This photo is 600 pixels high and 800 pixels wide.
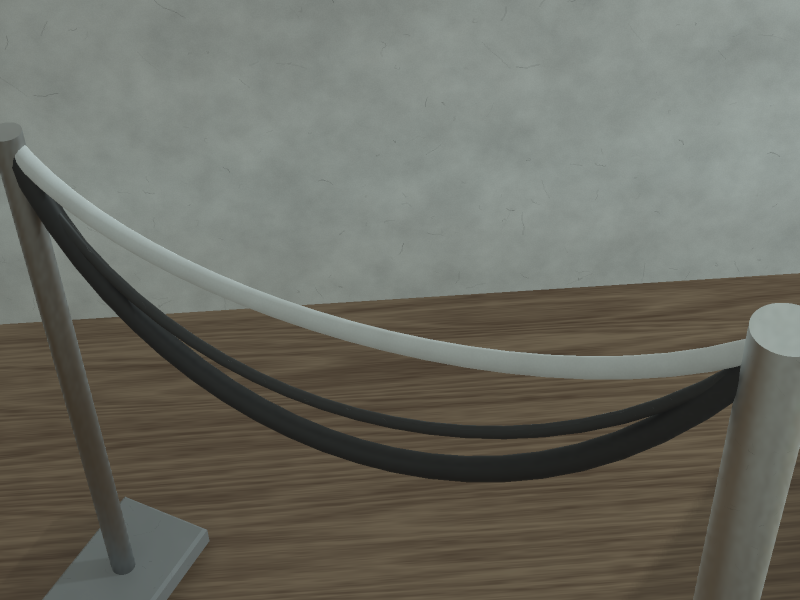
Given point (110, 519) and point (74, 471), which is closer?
point (110, 519)

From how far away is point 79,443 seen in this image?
738 millimetres

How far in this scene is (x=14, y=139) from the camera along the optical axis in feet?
1.98

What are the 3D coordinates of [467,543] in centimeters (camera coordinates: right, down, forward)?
(4.1, 14.9, 84.5)

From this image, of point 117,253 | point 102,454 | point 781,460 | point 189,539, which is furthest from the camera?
point 117,253

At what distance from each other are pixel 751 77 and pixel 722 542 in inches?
25.06

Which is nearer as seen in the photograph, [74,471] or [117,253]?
[74,471]

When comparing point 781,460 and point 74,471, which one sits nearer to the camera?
point 781,460

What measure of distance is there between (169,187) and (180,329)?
514 mm

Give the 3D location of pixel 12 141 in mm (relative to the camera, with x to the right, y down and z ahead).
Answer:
(-169, -69, 602)

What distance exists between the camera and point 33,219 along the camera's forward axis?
0.63 m

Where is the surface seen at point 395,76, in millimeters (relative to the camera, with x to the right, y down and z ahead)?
(-4, -174, 1076)

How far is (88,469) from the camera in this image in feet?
2.47

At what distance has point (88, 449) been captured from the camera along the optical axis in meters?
0.74

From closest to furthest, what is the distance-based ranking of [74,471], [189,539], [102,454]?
[102,454] < [189,539] < [74,471]

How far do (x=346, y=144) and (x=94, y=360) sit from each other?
0.28 metres

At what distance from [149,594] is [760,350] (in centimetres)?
45.5

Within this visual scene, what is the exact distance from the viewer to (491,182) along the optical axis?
1.15m

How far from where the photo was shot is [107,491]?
2.514 feet

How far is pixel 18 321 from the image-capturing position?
48.27 inches

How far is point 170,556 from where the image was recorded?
826mm

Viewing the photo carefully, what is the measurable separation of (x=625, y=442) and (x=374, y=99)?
596 mm

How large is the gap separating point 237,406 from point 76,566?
23.4 cm
